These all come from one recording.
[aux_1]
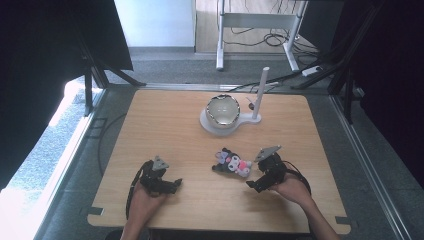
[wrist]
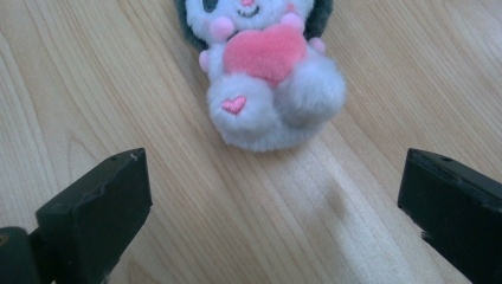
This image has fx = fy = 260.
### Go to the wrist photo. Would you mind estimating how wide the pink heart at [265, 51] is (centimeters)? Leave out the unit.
2.7

